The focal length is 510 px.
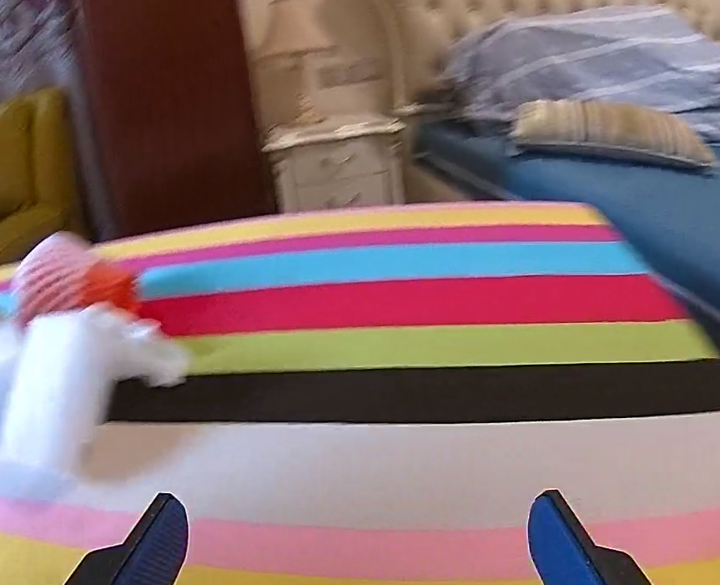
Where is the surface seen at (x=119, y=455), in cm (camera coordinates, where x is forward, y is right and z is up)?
(22.9, -12.2, -7.9)

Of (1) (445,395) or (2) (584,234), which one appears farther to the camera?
(2) (584,234)

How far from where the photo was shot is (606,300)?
12.17 inches

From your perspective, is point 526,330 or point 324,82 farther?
point 324,82

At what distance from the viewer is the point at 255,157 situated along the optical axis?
83.3cm

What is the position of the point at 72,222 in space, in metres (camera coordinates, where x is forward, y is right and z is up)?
(1.541, -0.968, 0.267)

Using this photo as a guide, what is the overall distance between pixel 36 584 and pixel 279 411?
0.14 m

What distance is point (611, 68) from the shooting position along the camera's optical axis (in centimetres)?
145.4

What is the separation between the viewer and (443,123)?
5.900ft

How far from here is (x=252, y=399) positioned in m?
0.26

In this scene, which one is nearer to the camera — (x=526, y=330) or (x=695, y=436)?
(x=695, y=436)

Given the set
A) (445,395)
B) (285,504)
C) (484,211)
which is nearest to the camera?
(285,504)

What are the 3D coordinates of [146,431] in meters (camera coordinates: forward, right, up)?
(0.244, -0.112, -0.070)

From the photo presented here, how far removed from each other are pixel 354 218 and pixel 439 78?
57.00 inches

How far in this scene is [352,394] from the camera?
25.3 centimetres

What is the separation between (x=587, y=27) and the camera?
4.847ft

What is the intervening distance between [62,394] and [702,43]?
85.44 inches

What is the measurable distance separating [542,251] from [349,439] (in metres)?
0.24

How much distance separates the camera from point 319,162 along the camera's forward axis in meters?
1.66

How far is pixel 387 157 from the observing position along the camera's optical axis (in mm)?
1711

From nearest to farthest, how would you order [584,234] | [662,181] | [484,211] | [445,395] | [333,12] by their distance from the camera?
[445,395] < [584,234] < [484,211] < [662,181] < [333,12]

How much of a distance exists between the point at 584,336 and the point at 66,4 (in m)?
1.95

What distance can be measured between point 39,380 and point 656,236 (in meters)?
0.87
